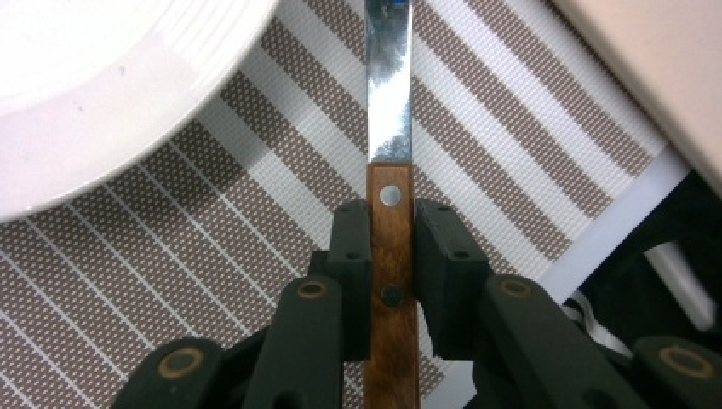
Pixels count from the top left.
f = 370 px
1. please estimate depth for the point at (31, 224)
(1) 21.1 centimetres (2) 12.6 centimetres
(2) 12.6 centimetres
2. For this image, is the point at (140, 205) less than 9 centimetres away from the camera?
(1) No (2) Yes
(1) No
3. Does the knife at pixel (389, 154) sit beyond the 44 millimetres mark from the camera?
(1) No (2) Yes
(2) Yes
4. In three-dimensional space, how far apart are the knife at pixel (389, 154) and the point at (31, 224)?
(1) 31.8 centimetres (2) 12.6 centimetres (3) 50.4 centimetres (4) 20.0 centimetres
(2) 12.6 centimetres
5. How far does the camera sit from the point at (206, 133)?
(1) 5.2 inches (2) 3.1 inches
(1) 5.2 inches
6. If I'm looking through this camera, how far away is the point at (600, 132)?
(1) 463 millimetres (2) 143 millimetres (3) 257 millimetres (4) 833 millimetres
(2) 143 millimetres
